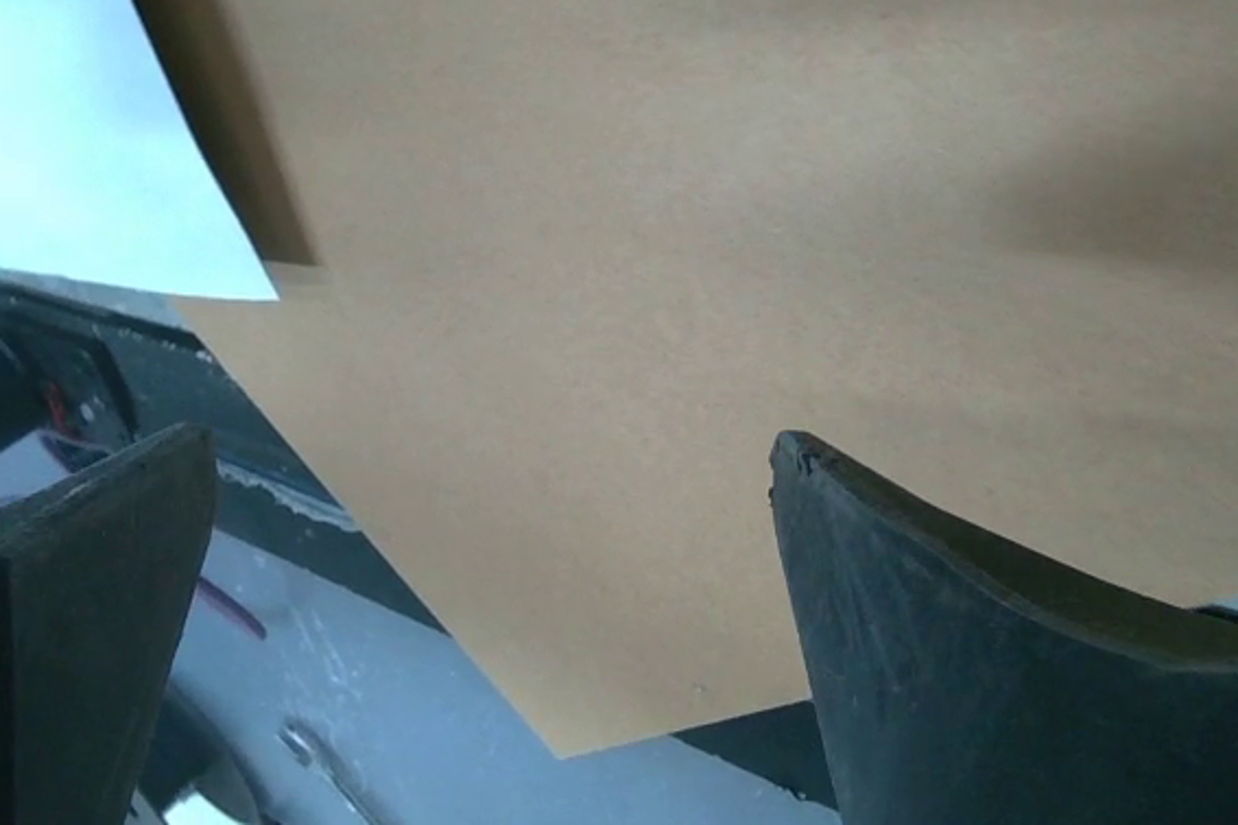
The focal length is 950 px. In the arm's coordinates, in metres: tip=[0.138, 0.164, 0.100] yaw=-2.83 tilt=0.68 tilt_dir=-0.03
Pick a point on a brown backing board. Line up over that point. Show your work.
Brown backing board: at (872, 125)
Going straight down, the gripper lands at: (739, 218)
Offset right in the picture ≈ 0.023 m
Offset up in the picture ≈ 0.028 m
Picture right, in the arm's axes = (cos(yaw), sin(yaw)) = (cos(-2.83), sin(-2.83)) = (-0.952, -0.307)
Picture up, in the arm's axes = (-sin(yaw), cos(yaw)) = (0.307, -0.952)
Move = offset right × picture right + offset up × picture up = 0.023 × (-0.952, -0.307) + 0.028 × (0.307, -0.952) = (-0.013, -0.034) m
Goal = tip + move = (0.138, 0.164) + (-0.013, -0.034) = (0.125, 0.130) m
Distance to move = √((-0.013)² + (-0.034)²) = 0.036 m
Already lined up (within 0.02 m)? 0.036 ≥ 0.02, so no
